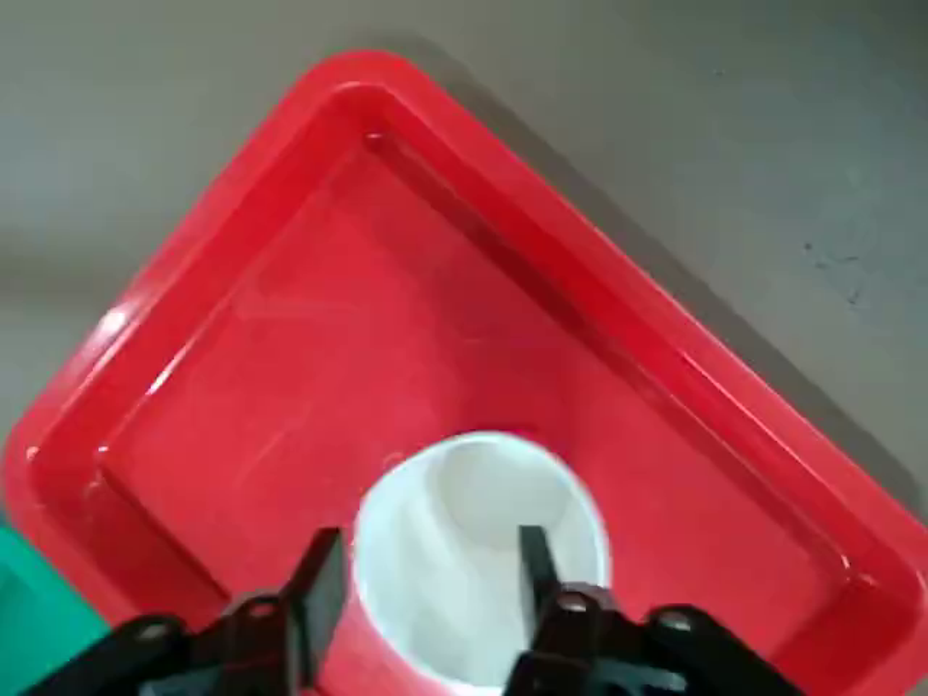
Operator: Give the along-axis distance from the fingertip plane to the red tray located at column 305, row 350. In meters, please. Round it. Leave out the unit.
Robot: 0.11
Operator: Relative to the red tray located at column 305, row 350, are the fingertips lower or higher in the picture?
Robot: lower
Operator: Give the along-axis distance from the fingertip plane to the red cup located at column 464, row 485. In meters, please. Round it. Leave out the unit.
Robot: 0.06
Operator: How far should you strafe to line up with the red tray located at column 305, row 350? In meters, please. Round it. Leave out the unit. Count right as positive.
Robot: -0.07
